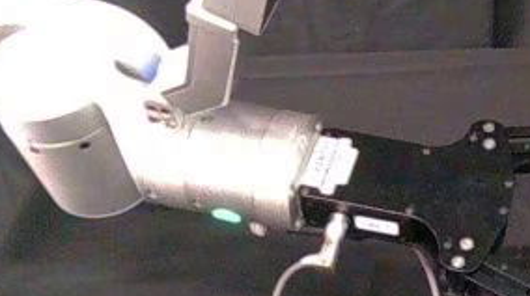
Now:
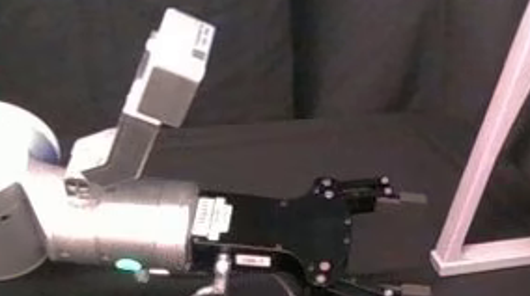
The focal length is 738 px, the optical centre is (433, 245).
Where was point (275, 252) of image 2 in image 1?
[404, 217]
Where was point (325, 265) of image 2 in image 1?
[467, 243]
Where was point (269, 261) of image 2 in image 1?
[397, 228]
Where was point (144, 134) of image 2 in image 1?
[221, 44]
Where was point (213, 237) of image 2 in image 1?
[327, 190]
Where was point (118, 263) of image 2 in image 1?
[215, 212]
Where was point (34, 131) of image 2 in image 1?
[137, 40]
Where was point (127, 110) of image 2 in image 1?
[193, 9]
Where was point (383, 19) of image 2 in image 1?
out of view
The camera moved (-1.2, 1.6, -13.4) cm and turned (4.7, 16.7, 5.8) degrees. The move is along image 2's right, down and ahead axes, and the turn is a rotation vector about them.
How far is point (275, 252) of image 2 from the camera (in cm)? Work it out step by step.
In image 1: (404, 217)
Lens distortion: small
Without the rotation = (404, 217) rotated by (-4.7, -16.7, -5.8) degrees = (180, 293)
Parallax in x = 180 - 275 = -95 px
Pixels from centre = 180 - 433 = -253 px
Depth = (focal length × move right - pixels from centre × move ahead) / parallax = (738 × (-1.2) - (-253) × (-13.4)) / (-95) = (-885.6 - 3390.2) / (-95) = -4275.8 / (-95) = 45.0 cm
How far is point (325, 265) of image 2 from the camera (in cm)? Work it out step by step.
In image 1: (467, 243)
Lens distortion: small
Without the rotation = (467, 243) rotated by (-4.7, -16.7, -5.8) degrees = (251, 312)
Parallax in x = 251 - 325 = -74 px
Pixels from centre = 251 - 433 = -182 px
Depth = (focal length × move right - pixels from centre × move ahead) / parallax = (738 × (-1.2) - (-182) × (-13.4)) / (-74) = (-885.6 - 2438.8) / (-74) = -3324.4 / (-74) = 44.9 cm
